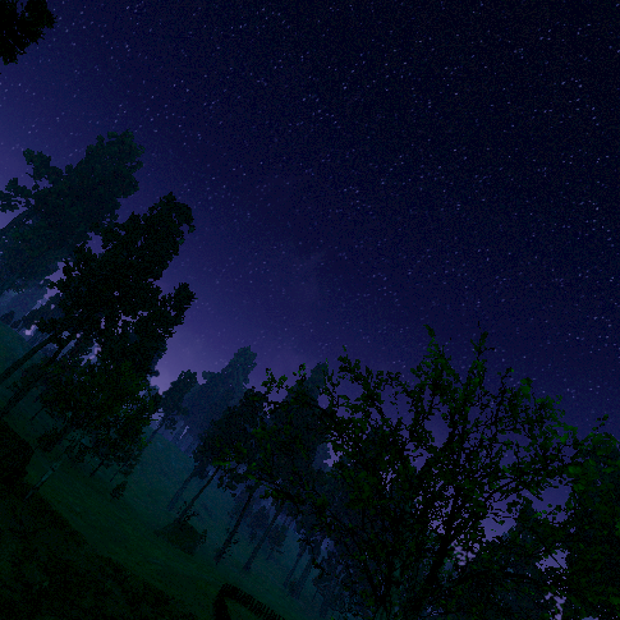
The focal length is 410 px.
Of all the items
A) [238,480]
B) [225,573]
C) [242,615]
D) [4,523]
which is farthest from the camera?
[238,480]

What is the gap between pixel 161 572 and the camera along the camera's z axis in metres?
36.6

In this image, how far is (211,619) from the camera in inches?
1253

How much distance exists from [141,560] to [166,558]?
35.0ft

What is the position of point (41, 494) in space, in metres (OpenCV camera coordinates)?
(-21.72, 14.92, 32.07)

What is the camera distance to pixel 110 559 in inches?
1193

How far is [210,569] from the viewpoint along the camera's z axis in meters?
60.2

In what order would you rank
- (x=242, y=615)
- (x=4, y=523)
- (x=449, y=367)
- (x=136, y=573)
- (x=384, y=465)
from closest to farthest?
(x=384, y=465)
(x=449, y=367)
(x=4, y=523)
(x=136, y=573)
(x=242, y=615)

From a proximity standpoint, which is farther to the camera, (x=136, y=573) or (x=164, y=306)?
(x=164, y=306)

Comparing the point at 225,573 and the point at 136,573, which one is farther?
the point at 225,573

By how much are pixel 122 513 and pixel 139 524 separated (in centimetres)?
386

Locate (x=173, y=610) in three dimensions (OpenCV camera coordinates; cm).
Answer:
(-957, 2100, 2785)

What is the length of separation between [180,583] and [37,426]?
150 feet

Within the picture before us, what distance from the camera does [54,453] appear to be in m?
59.4

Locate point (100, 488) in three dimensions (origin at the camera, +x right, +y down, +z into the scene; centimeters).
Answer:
(-3301, 2822, 6271)

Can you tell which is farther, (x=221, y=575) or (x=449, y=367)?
(x=221, y=575)

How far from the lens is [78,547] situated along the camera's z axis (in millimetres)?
25433

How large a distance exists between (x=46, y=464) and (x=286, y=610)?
153 feet

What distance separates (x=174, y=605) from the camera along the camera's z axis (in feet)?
95.2

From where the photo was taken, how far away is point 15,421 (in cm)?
5842

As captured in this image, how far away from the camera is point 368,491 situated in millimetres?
10191

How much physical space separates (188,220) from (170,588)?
56574mm

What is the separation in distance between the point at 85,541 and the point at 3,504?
10.8 meters
